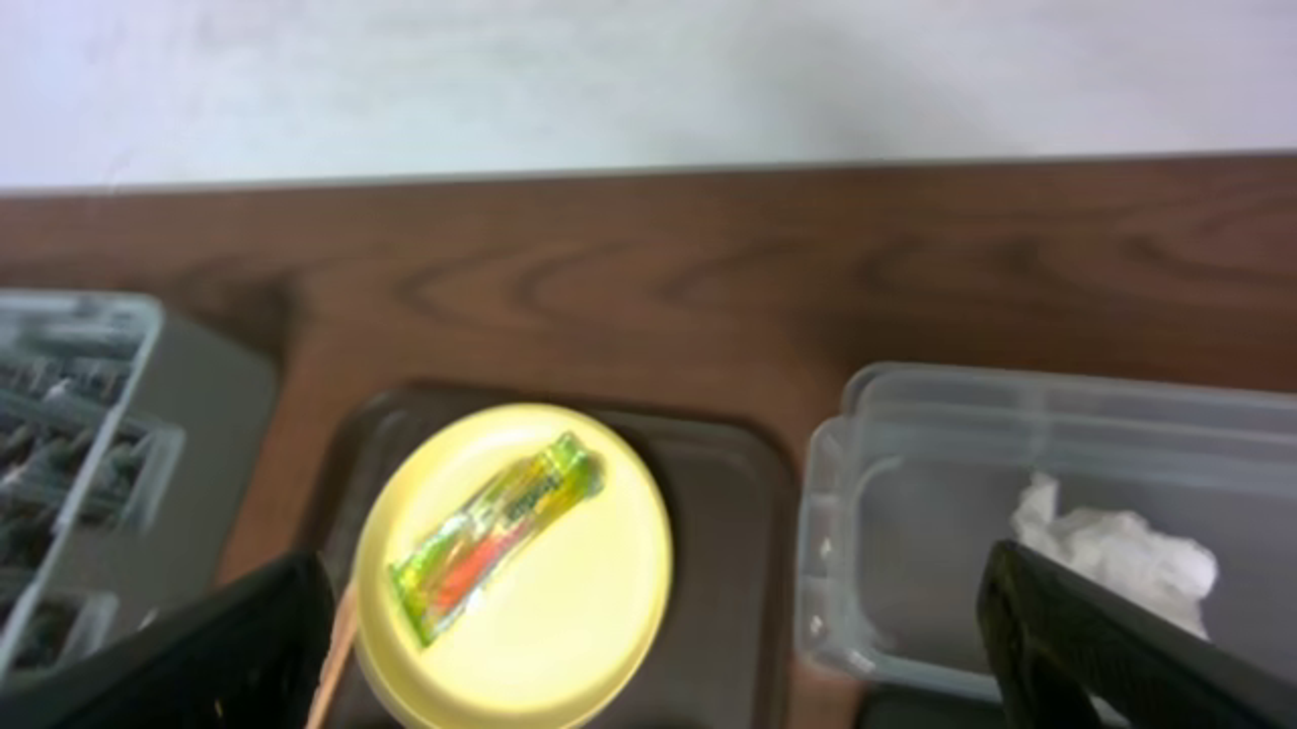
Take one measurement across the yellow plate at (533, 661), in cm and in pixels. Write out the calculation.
True size ≈ 18.6 cm
Edge pixels: (355, 567), (669, 567)
Size in the image = 669 - 355 = 314 px
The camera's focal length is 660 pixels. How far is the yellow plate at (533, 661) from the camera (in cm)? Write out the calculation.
Depth = focal length * true size / size in the image = 660 * 18.6 / 314 = 39.1 cm
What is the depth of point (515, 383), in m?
0.444
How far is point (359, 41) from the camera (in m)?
0.415
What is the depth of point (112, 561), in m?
0.357
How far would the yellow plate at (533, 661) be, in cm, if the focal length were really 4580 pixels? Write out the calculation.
Depth = focal length * true size / size in the image = 4580 * 18.6 / 314 = 271.3 cm
